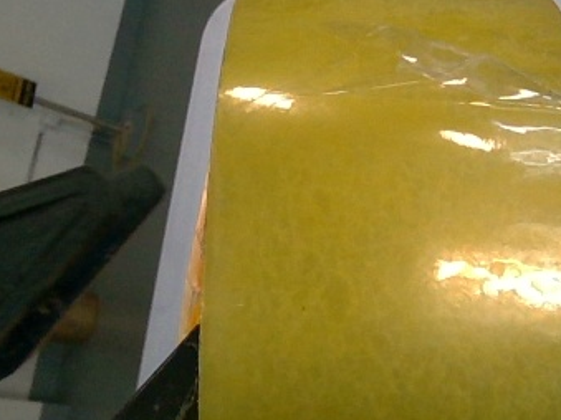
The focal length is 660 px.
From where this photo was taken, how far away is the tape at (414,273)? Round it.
It's roughly 7 cm from the lens.
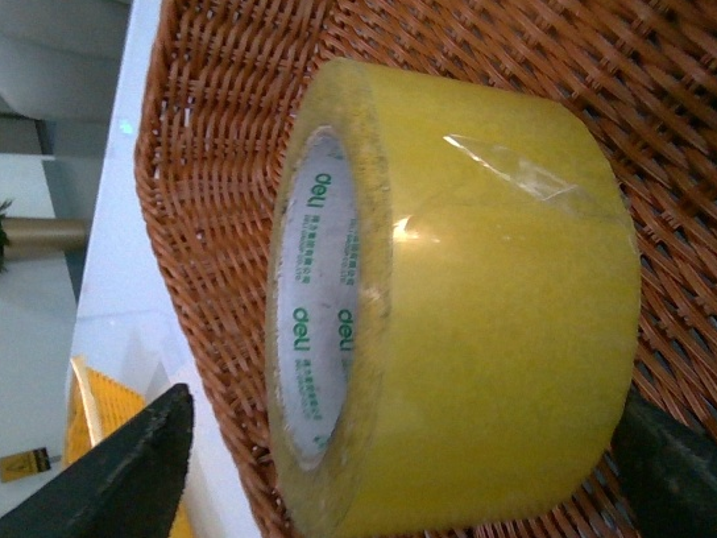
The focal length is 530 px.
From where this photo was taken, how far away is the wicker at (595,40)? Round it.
It's roughly 13 cm from the lens.
